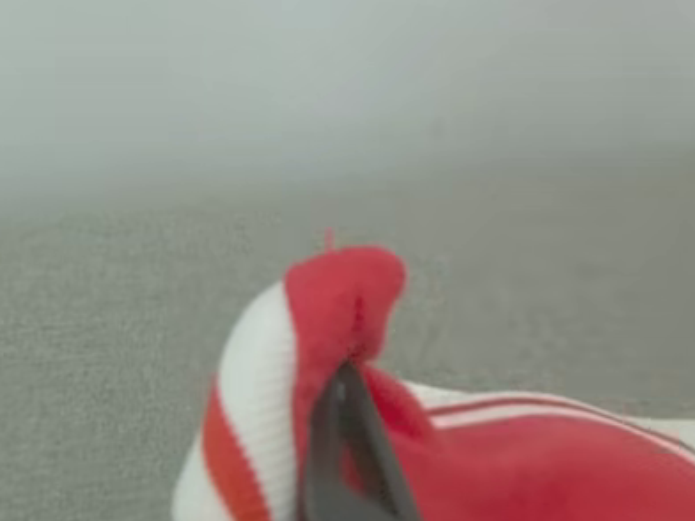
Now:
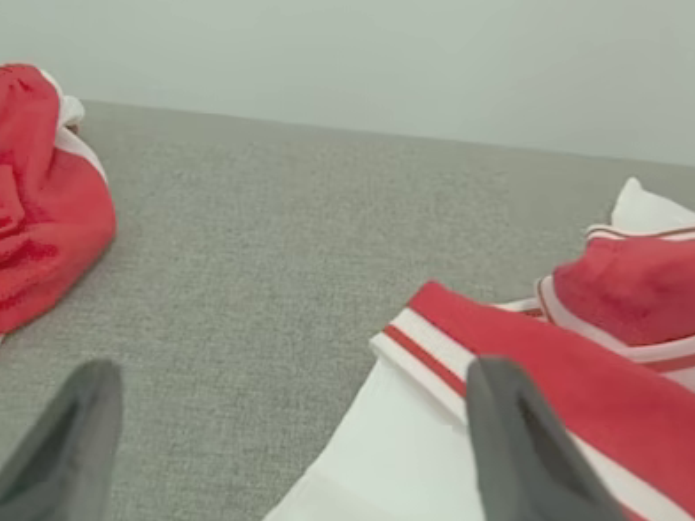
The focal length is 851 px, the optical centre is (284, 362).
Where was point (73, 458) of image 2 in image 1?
moved
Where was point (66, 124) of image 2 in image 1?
out of view
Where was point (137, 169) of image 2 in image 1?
out of view
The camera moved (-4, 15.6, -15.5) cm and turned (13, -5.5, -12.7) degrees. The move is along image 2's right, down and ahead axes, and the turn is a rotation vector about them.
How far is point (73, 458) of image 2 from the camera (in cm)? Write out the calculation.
In image 1: it moved, so can't triangulate
Depth ≈ 8.9 cm
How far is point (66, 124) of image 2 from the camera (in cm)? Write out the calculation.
In image 1: out of view, so can't triangulate
Depth ≈ 37.7 cm
